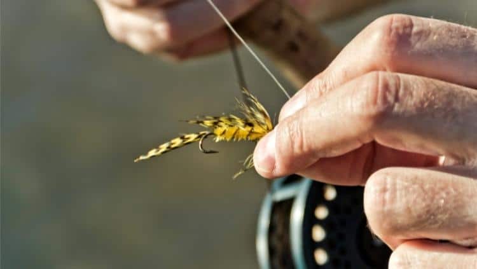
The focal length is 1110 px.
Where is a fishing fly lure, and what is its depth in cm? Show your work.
Pixel: (224, 130)
Edge pixels: (134, 160), (269, 116)
Size in the image = sqrt((269 - 134)^2 + (160 - 116)^2) = 142 px
True size ≈ 4.7 cm
Depth = focal length * true size / size in the image = 1110 * 4.7 / 142 = 36.7 cm
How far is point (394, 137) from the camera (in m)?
0.34
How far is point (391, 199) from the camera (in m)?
0.34
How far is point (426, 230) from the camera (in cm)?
34.0
